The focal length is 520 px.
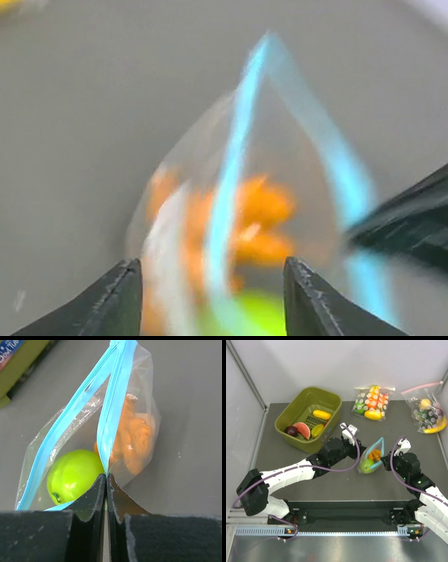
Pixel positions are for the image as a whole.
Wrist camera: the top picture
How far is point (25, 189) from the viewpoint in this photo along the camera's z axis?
37.6 centimetres

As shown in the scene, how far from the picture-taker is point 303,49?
51.7cm

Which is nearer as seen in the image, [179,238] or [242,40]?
[179,238]

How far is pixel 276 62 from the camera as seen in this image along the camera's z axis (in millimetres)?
499

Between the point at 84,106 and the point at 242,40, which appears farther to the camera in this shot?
the point at 242,40

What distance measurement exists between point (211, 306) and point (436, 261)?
10.7cm

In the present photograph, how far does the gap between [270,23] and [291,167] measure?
16.8 centimetres

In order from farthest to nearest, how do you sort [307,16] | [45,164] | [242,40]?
[307,16] → [242,40] → [45,164]

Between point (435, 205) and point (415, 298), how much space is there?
20.3 cm

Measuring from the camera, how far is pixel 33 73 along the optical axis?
0.431 m

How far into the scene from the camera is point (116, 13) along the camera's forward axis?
0.488m

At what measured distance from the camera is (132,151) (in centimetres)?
41.3

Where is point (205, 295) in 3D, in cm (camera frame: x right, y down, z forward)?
(-0.9, 6.2, 24.7)

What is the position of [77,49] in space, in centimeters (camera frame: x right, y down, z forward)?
(-12.9, -10.3, 45.5)

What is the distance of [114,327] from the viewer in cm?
10.4

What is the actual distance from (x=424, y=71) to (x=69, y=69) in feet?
1.149

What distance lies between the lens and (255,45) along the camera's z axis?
505mm
